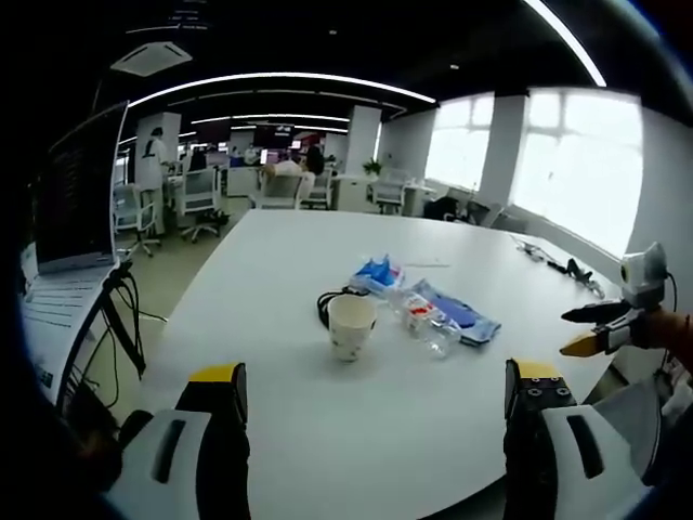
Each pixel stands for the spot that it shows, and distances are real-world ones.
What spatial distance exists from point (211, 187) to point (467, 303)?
9.425 feet

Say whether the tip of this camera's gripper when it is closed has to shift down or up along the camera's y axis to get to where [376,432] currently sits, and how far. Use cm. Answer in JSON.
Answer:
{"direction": "down", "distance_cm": 14.6}

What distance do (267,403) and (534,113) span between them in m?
3.561

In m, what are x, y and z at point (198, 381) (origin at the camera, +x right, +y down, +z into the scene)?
(-0.076, 0.051, 0.072)

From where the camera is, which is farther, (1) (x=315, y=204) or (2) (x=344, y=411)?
(1) (x=315, y=204)

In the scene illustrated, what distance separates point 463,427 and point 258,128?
3.691 metres

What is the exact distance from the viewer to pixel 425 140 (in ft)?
14.460

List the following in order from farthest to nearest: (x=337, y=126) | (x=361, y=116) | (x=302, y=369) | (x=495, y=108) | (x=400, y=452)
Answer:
(x=337, y=126), (x=361, y=116), (x=495, y=108), (x=302, y=369), (x=400, y=452)

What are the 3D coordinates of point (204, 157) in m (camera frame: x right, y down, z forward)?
(-1.985, -1.325, 2.002)

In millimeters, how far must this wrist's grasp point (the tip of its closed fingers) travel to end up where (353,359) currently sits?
211

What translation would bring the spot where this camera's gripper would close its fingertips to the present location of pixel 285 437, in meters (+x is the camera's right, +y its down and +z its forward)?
(-0.092, 0.142, 0.071)

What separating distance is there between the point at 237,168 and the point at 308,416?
17.672 ft

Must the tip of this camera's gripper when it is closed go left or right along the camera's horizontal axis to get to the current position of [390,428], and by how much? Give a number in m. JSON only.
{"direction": "right", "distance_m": 0.029}

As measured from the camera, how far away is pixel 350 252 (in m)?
0.687

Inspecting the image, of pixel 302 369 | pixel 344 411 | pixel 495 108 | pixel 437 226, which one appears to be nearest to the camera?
pixel 344 411

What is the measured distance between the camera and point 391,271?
0.605 m

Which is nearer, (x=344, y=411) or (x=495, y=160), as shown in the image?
(x=344, y=411)

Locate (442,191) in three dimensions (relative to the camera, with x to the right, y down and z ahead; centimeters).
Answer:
(134.5, -138.9, 388.0)

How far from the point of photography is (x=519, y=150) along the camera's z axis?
220.7cm

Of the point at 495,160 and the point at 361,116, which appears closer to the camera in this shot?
the point at 495,160

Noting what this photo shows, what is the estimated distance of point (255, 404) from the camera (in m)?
0.224

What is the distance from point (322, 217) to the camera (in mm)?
1006

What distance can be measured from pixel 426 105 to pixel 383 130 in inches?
81.81

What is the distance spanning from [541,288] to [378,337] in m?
0.682

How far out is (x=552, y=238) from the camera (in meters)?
1.935

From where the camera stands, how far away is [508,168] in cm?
244.7

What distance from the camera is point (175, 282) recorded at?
160.6cm
